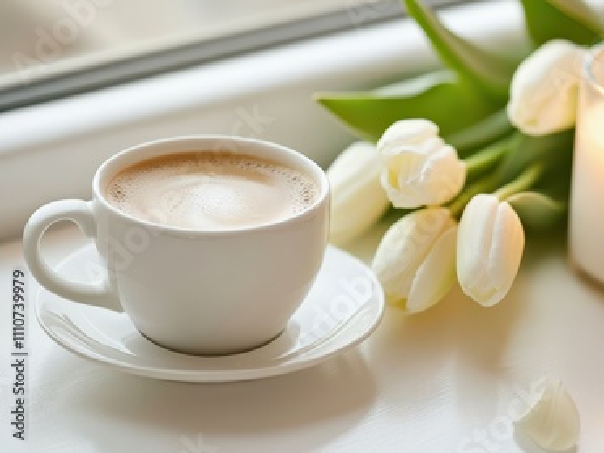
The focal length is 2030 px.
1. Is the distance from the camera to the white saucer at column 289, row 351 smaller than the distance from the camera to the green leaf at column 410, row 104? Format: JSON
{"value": true}
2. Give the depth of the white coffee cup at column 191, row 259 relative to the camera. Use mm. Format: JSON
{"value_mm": 780}
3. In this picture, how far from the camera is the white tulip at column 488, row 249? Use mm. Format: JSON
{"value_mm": 853}
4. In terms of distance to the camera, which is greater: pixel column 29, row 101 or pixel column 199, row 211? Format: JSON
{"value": "pixel column 29, row 101"}
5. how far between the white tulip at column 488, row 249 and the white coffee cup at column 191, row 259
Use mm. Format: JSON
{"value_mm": 138}
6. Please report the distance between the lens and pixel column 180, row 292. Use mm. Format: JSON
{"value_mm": 788}
